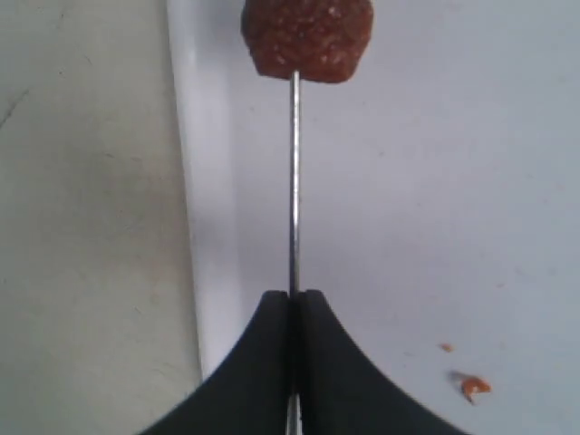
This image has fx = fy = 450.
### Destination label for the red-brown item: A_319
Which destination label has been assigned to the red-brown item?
The red-brown item has been assigned the destination label A_319.

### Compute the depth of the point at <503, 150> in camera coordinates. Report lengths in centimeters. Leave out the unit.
11.7

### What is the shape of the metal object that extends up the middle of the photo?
Long, thin and straight

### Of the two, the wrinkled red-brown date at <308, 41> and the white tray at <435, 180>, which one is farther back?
white tray

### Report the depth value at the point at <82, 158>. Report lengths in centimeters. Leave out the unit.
22.4

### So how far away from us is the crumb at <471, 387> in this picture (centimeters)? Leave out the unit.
13.9

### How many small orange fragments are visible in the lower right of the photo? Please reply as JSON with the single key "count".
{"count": 2}

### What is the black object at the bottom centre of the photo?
The gripper's fingers

